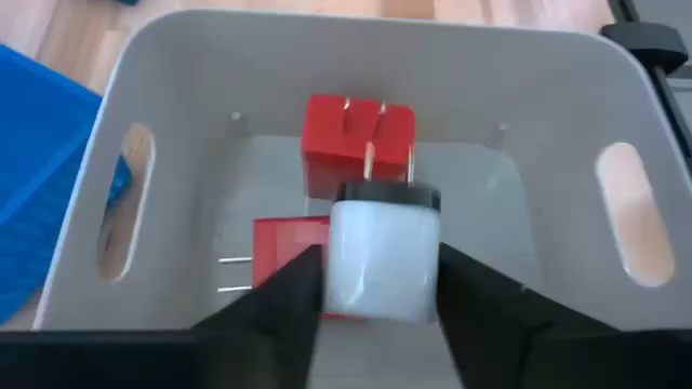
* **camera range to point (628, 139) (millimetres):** 141
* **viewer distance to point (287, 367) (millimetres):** 65
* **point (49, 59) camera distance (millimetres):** 217
